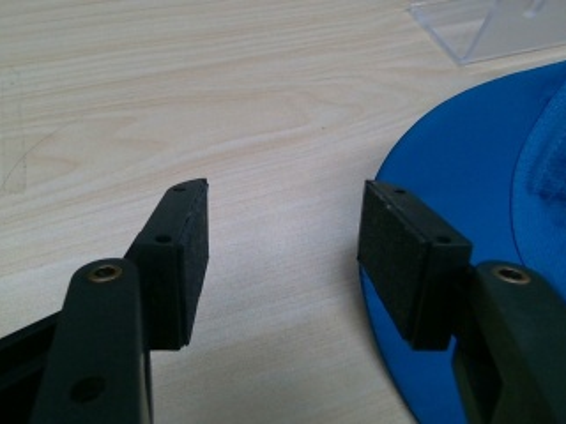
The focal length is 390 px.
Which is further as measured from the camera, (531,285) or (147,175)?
(147,175)

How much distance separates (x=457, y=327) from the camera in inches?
3.11

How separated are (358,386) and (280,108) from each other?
137mm

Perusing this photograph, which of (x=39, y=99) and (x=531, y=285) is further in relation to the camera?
(x=39, y=99)

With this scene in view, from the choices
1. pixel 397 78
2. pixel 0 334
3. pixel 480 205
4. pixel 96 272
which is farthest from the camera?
pixel 397 78

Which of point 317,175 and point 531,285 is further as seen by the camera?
point 317,175

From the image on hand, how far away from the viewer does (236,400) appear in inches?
5.03

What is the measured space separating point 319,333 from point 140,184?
0.10 m

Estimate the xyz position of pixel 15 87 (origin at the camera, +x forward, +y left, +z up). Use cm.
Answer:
(19.4, 14.2, 6.6)

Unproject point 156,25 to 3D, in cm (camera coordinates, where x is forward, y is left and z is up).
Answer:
(23.2, 7.8, 11.6)

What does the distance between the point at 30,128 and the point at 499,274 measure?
203 millimetres

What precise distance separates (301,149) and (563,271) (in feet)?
0.39

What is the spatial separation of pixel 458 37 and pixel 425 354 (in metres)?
0.20

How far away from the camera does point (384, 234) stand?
9.7cm

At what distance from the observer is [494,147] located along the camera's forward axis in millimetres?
155

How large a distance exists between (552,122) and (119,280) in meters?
0.17

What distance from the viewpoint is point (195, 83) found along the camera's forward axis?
0.21 metres

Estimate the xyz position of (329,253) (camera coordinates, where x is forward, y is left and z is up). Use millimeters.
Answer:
(160, -19, -17)

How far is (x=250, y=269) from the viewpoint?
0.15m

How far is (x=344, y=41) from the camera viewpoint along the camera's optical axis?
23.9 cm

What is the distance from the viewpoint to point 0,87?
19.3 cm

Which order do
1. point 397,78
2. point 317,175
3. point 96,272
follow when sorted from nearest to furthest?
point 96,272, point 317,175, point 397,78

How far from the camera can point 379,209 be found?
9.9cm
